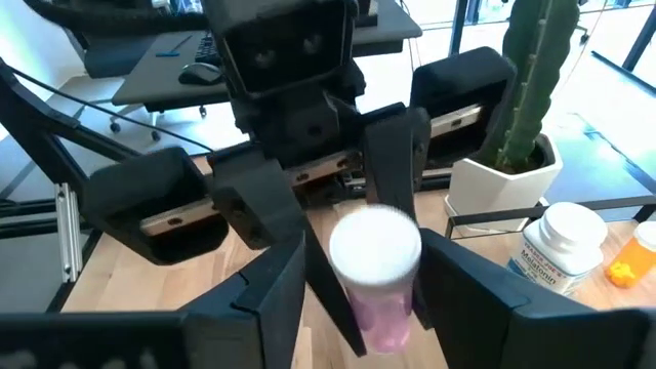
[request] Suppose the pink bottle @ <374, 237> stays put and the white bottle @ <557, 256> gets nudged away from it. Seen from the camera, does the white bottle @ <557, 256> slide left or right?
[reply] Right.
[request] To shove the small orange cylindrical bottle @ <633, 261> toward the middle of the image, which side of it do you press on, left or right?
[reply] Right.
[request] If the photo were rotated a quarter turn counterclockwise, would the white bottle @ <557, 256> end up nearer the top or bottom?
[reply] Top.
[request] If a hook dragged the small orange cylindrical bottle @ <633, 261> horizontally until it lined up with the picture's centre, would it move left or right?
[reply] Left.
[request] Assuming the pink bottle @ <374, 237> and the white bottle @ <557, 256> were identical in real size, which would cover more pixels, the white bottle @ <557, 256> or the pink bottle @ <374, 237>?
[reply] The pink bottle.
